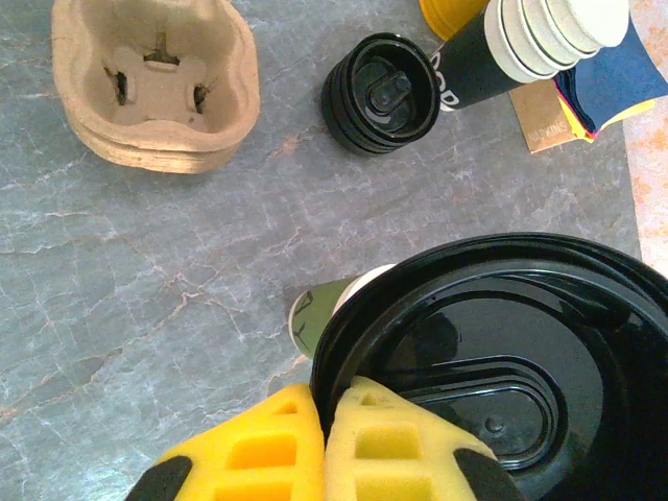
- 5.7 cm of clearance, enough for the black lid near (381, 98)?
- No
